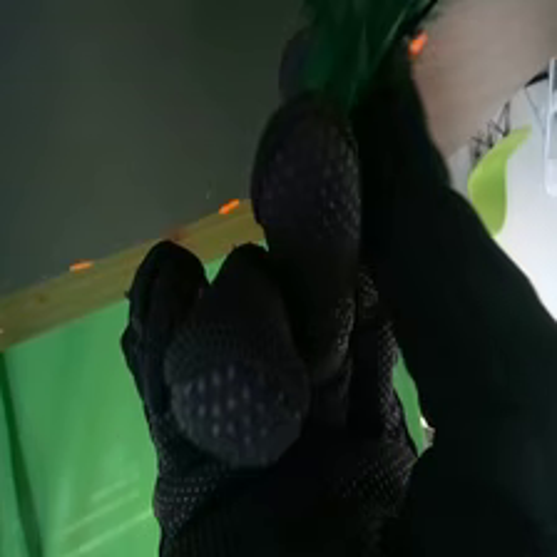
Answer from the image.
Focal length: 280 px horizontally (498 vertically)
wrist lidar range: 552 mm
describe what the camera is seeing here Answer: Black, bumpy-textured fingers fill the middle of the view with something dark green and wispy at their tips, in front of a grey surface, a wooden strip and bright green material.
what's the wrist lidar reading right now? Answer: The wrist lidar reads 552 mm.
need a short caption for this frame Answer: Dark textured gripper fingers holding something green and feathery.
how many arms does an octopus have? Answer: An octopus has eight arms.
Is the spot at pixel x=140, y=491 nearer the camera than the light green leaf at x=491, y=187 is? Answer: yes
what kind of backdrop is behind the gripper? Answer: There's a plain grey surface edged by a wooden strip, with bright green sheeting next to it.
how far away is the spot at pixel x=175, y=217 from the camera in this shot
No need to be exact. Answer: 28cm
